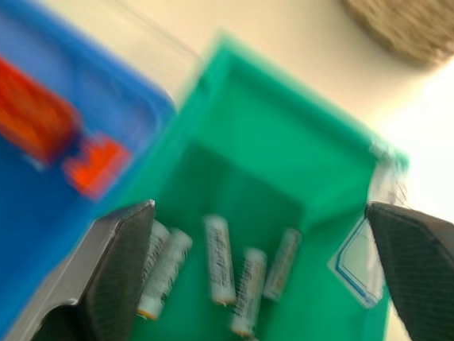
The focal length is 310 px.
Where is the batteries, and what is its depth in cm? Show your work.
Pixel: (221, 258)
Edge pixels: (214, 215), (224, 305)
Size in pixels = √((224 - 214)² + (305 - 215)²) = 91 px
Real size ≈ 5.6 cm
Depth = focal length × real size / size in pixels = 310 × 5.6 / 91 = 19.1 cm
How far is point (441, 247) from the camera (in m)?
0.066
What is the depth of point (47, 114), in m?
0.168
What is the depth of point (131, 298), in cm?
7.6
